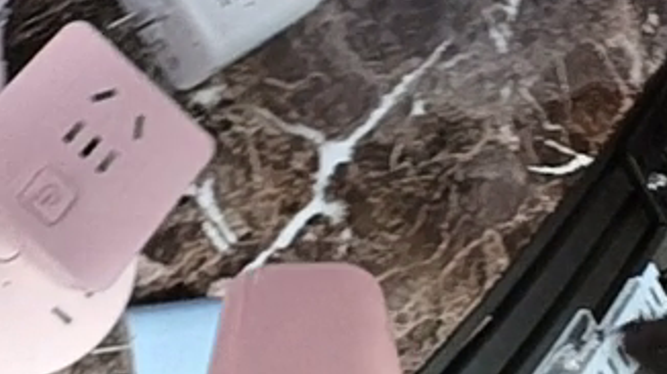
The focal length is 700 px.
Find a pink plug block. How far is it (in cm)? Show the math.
Position in the image: (80, 156)
Opposite edges: (3, 91), (155, 227)
Span in the image = √((155 - 3)² + (227 - 91)²) = 204 px
Actual span ≈ 5.8 cm
Distance from the camera = focal length · actual span / span in the image = 700 · 5.8 / 204 = 19.9 cm
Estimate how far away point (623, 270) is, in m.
0.407
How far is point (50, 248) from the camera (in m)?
0.179
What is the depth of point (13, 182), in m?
0.179
